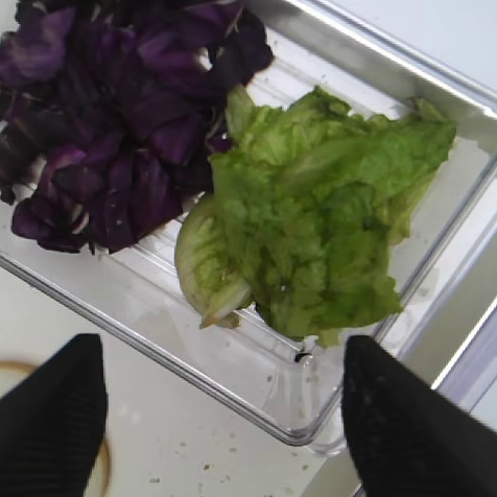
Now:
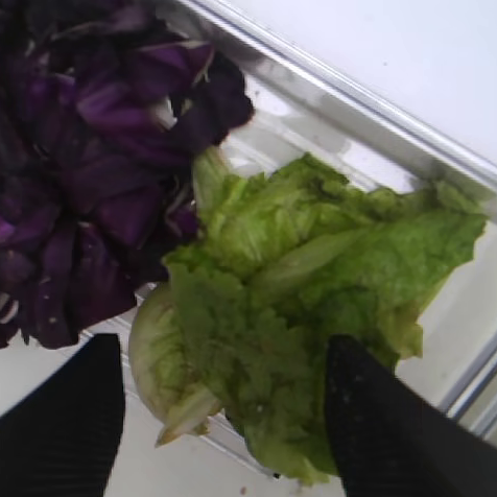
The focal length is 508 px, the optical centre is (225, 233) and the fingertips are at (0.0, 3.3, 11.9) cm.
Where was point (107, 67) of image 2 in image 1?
[160, 21]
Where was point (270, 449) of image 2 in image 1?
[292, 319]
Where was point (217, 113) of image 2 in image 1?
[244, 58]
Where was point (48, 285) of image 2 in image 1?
[115, 195]
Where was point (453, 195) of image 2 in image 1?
[431, 110]
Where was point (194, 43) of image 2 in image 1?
[227, 1]
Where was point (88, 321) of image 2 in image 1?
[145, 227]
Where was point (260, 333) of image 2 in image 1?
[283, 218]
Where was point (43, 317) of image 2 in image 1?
[111, 221]
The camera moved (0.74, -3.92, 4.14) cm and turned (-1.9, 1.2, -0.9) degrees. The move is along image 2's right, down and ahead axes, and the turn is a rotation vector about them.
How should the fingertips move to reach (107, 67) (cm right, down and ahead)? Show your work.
Match in image 1: (160, 21)
Lens distortion: small
Corrected for the turn = (160, 21) rotated by (1.9, -1.2, 0.9) degrees = (152, -1)
Shift in y = -1 - 67 = -68 px
Pixels from centre = -1 - 233 = -234 px
Depth = (focal length × move down - pixels from centre × move ahead) / shift = (508 × (-3.92) - (-234) × 4.14) / (-68) = (-1991.36 - (-968.76)) / (-68) = -1022.6 / (-68) = 15.0 cm
Right of the camera = (x - centre x) × depth / focal length = (107 - 225) × 15.0 / 508 = -3.5 cm
Down from the camera = (y - centre y) × depth / focal length = (67 - 233) × 15.0 / 508 = -4.9 cm
Offset = (right, down, depth) - fingertips = (-3.5, -4.9, 15.0) - (0.0, 3.3, 11.9) = (-3.5, -8.2, 3.1) cm
Would closing now pinch that exact spot? no
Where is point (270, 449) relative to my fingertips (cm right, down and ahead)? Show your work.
Match in image 1: (292, 319)
Lens distortion: small
Corrected for the turn = (292, 319) rotated by (1.9, -1.2, 0.9) degrees = (280, 303)
Shift in y = 303 - 449 = -146 px
Pixels from centre = 303 - 233 = 70 px
Depth = (focal length × move down - pixels from centre × move ahead) / shift = (508 × (-3.92) - 70 × 4.14) / (-146) = (-1991.36 - 289.8) / (-146) = -2281.16 / (-146) = 15.6 cm
Right of the camera = (x - centre x) × depth / focal length = (270 - 225) × 15.6 / 508 = 1.4 cm
Down from the camera = (y - centre y) × depth / focal length = (449 - 233) × 15.6 / 508 = 6.6 cm
Offset = (right, down, depth) - fingertips = (1.4, 6.6, 15.6) - (0.0, 3.3, 11.9) = (1.4, 3.3, 3.7) cm
Would closing now pinch that exact spot? no
